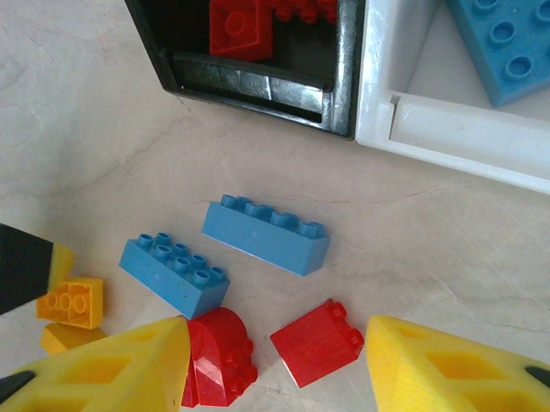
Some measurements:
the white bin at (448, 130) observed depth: 13 centimeters
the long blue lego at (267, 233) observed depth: 17 centimeters
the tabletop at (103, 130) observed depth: 27 centimeters
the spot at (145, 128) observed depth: 25 centimeters
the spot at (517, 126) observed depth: 12 centimeters
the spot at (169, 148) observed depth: 24 centimeters
